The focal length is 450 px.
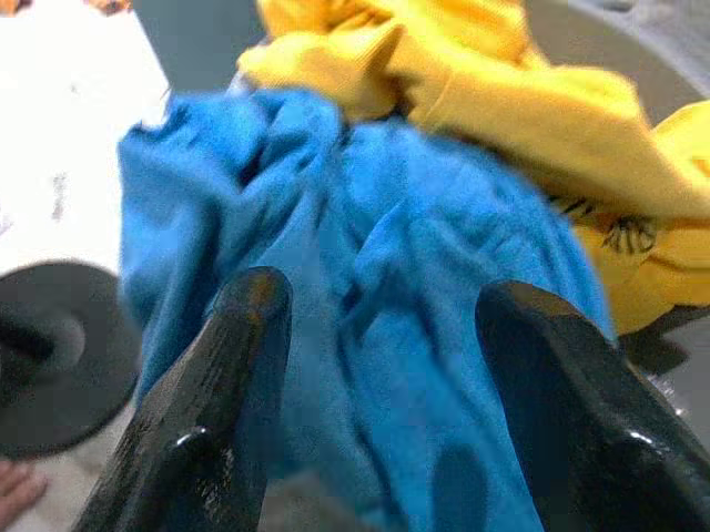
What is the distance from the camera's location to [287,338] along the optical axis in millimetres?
107

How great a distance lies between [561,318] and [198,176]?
0.366 ft

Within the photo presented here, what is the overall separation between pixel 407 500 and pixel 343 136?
135 mm

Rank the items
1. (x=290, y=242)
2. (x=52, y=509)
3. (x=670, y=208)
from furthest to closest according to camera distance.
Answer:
(x=52, y=509) > (x=670, y=208) > (x=290, y=242)

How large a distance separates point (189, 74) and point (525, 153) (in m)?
0.233

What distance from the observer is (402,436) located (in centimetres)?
14.9

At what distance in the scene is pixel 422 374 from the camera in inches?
5.80

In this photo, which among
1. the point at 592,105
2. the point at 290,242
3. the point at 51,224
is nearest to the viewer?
the point at 290,242

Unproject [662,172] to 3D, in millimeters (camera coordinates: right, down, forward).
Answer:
(136, -42, 196)

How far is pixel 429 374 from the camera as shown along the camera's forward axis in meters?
0.148

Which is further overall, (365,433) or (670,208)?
(670,208)

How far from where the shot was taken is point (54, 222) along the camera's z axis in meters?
0.828

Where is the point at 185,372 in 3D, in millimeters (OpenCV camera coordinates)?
(-25, 15, 65)

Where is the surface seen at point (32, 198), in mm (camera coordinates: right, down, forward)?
(-609, -129, 838)

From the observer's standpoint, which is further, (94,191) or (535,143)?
(94,191)

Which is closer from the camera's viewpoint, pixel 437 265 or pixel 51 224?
pixel 437 265

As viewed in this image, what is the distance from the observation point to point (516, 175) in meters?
0.198

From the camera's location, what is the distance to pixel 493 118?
182mm

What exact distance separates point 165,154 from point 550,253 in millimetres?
147

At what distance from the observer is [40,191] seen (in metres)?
0.844

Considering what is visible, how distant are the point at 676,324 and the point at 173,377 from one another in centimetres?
32.4

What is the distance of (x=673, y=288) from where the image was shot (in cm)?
26.7
